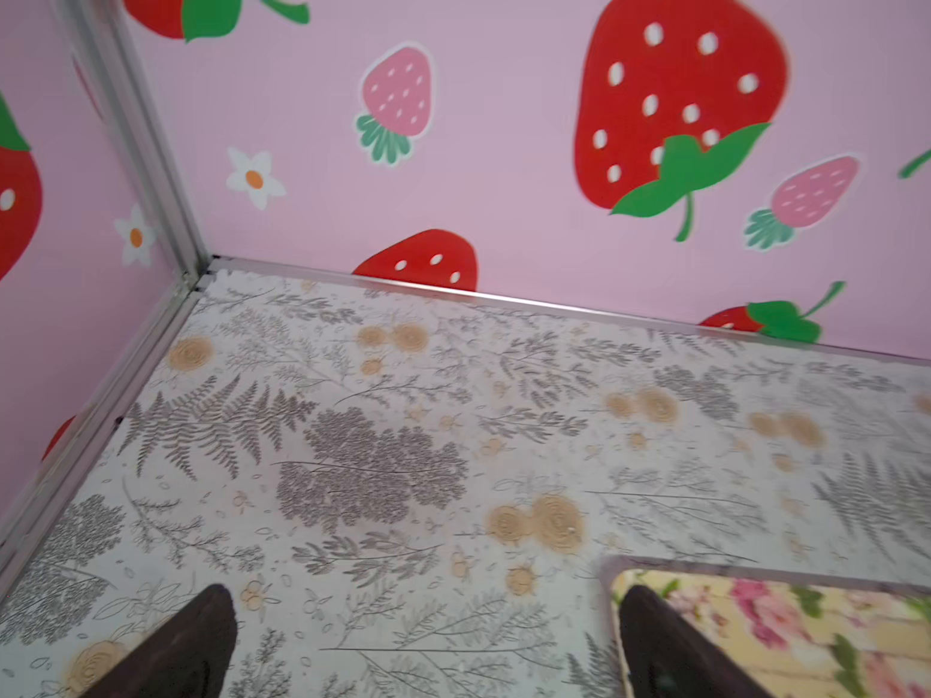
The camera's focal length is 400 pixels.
The floral tray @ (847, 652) is at a depth of 274 millimeters.
Relative to the end effector, the floral tray falls on the right.
In the gripper's camera frame, the direction toward the floral tray is down.
